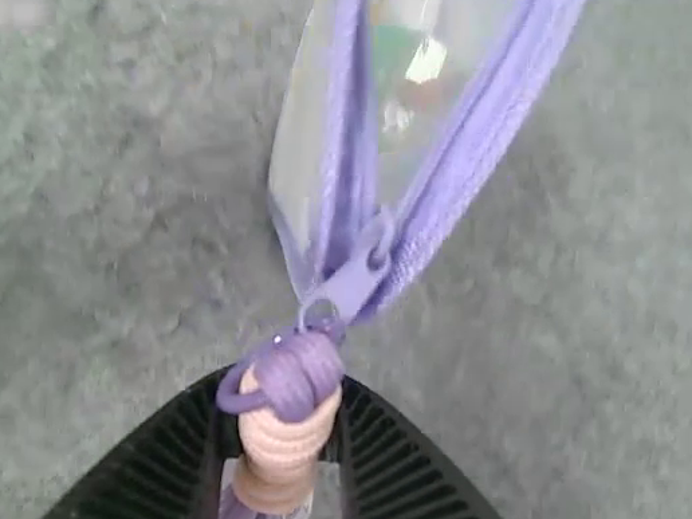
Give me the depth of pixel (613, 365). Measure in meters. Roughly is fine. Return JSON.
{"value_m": 0.34}
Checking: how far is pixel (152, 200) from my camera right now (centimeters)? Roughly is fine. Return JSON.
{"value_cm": 29}
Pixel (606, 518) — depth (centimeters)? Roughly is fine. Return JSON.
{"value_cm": 32}
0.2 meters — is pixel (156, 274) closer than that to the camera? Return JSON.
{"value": false}
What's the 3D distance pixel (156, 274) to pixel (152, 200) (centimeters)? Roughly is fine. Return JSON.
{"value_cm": 4}
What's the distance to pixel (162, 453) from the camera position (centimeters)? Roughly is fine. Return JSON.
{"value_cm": 10}
